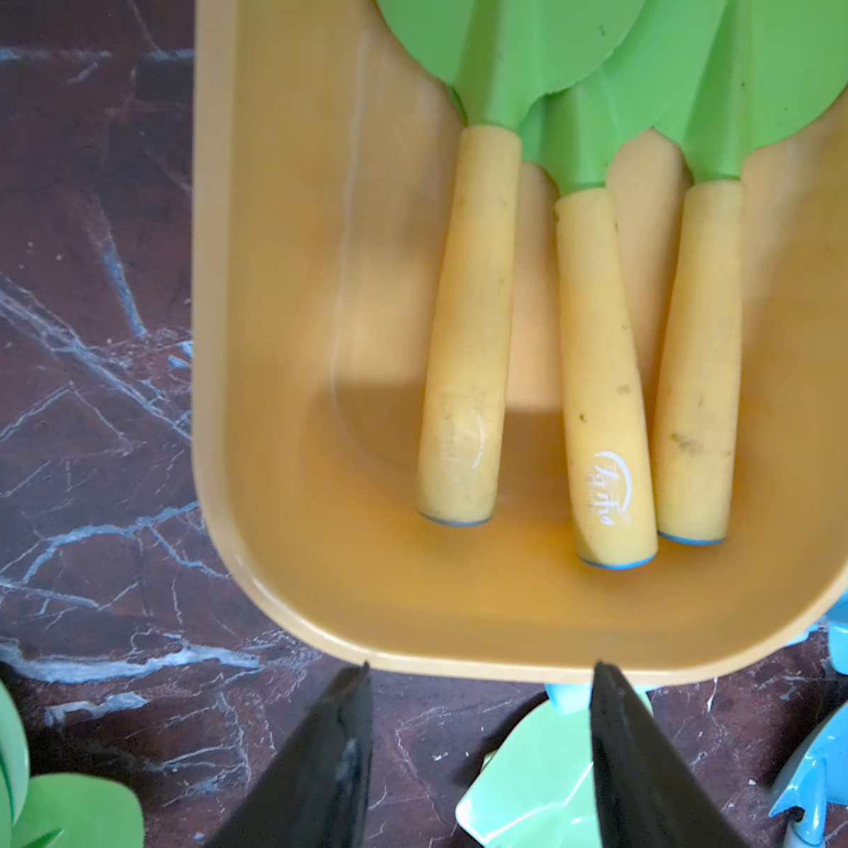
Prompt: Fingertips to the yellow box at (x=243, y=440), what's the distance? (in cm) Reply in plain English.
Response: It measures 6.9 cm.

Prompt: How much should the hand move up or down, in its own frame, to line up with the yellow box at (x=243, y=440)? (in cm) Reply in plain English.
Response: Shift 3.9 cm up.

